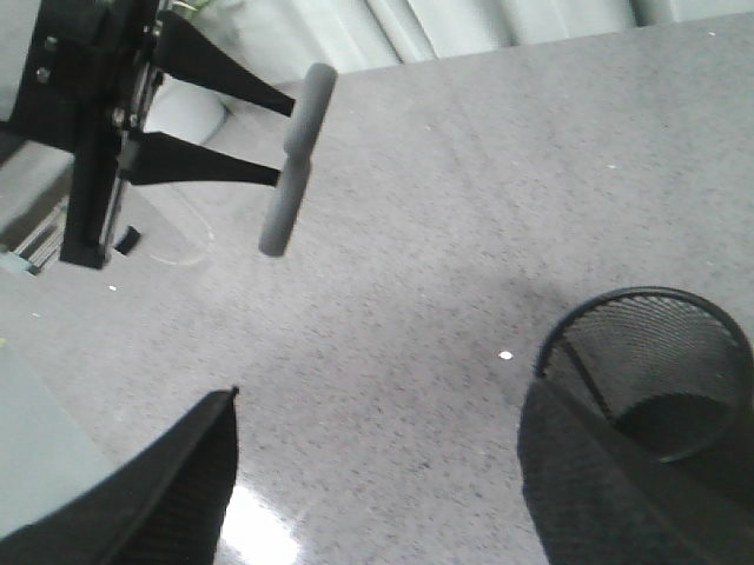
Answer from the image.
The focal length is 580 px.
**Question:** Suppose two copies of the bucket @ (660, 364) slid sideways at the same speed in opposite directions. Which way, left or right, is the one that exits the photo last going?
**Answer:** left

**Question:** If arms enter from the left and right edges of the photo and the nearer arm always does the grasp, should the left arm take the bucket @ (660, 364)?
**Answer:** no

